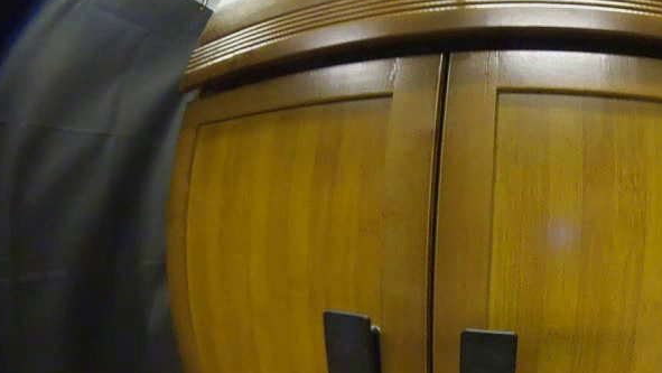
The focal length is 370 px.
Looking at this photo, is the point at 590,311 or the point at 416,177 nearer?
the point at 590,311

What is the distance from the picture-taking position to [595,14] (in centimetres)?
15.8

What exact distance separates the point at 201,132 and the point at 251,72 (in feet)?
0.299

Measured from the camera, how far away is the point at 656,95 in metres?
0.144

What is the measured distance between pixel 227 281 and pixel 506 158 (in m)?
0.260

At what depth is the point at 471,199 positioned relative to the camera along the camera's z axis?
201 millimetres

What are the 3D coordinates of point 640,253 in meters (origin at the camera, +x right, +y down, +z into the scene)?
(0.170, 0.040, 0.141)

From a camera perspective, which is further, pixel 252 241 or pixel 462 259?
pixel 252 241

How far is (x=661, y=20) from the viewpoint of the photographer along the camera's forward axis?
13.3 cm

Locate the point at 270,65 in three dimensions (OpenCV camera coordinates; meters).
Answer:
(-0.060, -0.116, 0.293)

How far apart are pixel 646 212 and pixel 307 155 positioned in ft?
0.775

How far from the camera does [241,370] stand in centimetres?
30.1

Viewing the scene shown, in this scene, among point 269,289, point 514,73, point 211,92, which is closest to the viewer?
point 514,73

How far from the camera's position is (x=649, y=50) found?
0.148 metres

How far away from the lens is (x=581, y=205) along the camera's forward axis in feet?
0.540

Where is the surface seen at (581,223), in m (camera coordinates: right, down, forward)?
(0.139, 0.021, 0.163)

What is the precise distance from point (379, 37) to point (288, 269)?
0.660 ft

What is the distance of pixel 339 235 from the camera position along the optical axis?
0.248 meters

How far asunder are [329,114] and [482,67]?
0.115 meters

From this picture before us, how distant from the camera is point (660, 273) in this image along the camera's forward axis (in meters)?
0.132

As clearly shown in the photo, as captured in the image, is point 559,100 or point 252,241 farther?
point 252,241

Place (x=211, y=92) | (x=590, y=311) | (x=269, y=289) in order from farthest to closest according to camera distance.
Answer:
(x=211, y=92) → (x=269, y=289) → (x=590, y=311)

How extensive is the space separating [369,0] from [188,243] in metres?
0.294
